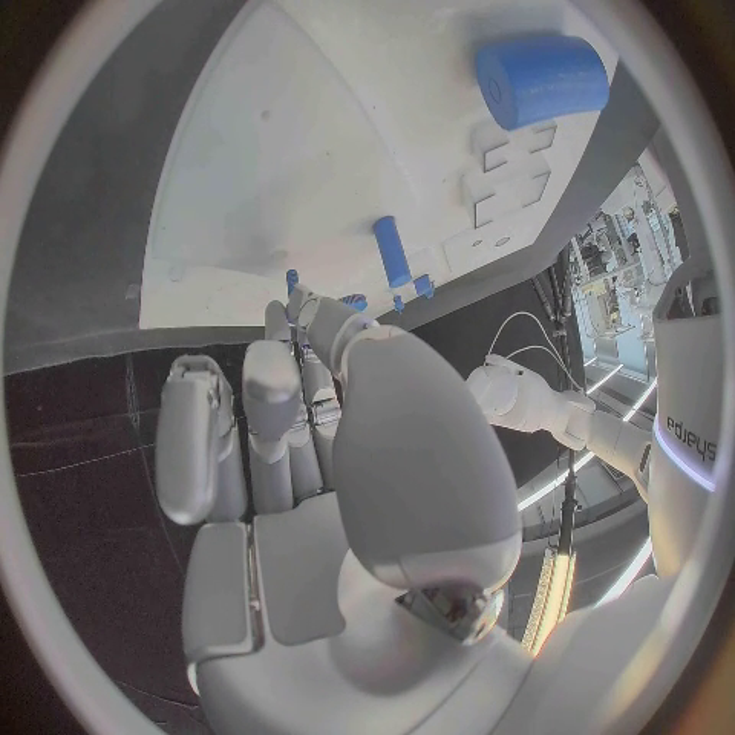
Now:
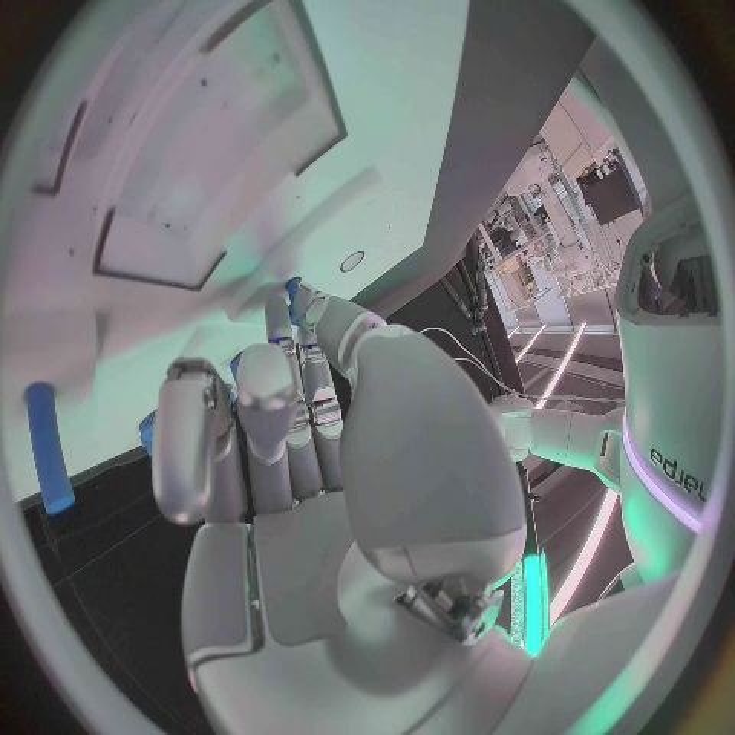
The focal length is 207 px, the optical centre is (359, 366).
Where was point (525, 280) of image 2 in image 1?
[610, 309]
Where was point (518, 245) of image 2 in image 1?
[608, 269]
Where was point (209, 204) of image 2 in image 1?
[501, 204]
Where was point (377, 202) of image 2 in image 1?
[525, 215]
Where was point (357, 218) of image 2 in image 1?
[514, 220]
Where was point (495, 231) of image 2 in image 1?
[586, 247]
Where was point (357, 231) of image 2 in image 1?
[511, 226]
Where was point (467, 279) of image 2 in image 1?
[555, 284]
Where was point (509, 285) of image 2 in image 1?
[593, 309]
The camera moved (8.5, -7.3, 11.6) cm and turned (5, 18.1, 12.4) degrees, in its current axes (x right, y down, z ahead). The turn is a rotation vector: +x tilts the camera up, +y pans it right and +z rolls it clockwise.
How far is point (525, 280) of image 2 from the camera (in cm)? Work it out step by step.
In image 1: (610, 309)
Lens distortion: too large to triangulate
Estimated depth ≈ 266.2 cm
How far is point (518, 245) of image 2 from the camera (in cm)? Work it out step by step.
In image 1: (608, 269)
Lens distortion: too large to triangulate
Estimated depth ≈ 253.1 cm
